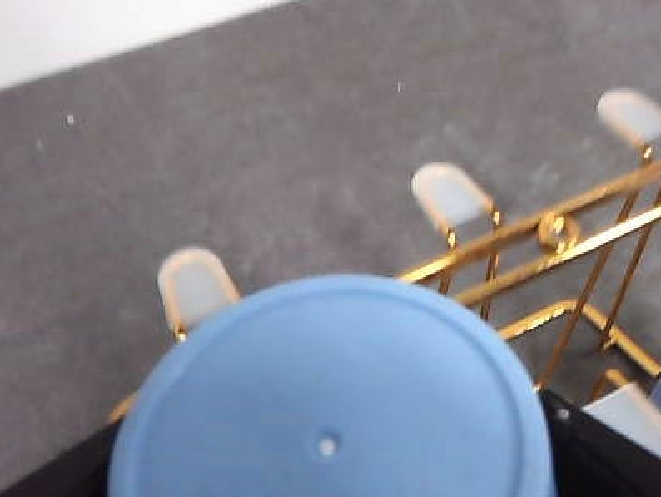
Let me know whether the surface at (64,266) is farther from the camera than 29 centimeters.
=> Yes
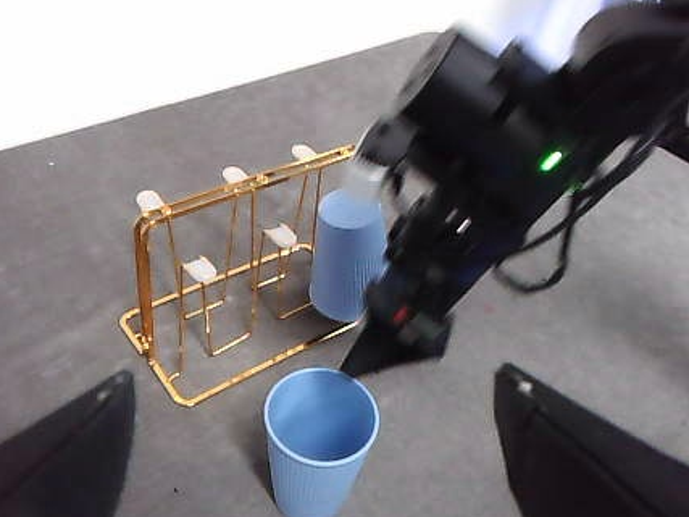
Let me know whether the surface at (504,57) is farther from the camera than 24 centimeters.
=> Yes
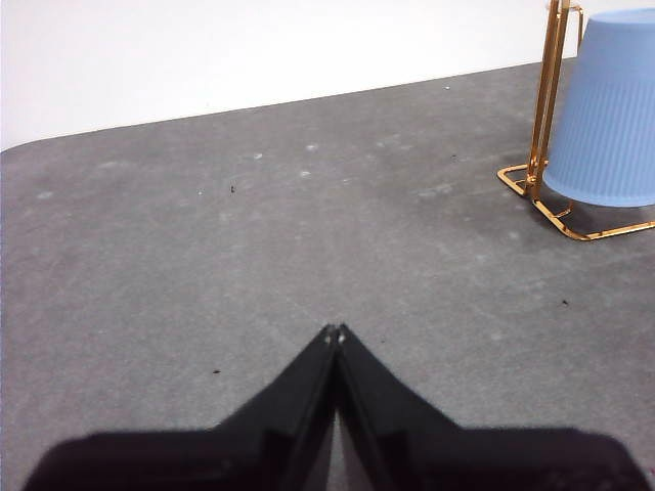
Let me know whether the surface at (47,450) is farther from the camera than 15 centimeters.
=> Yes
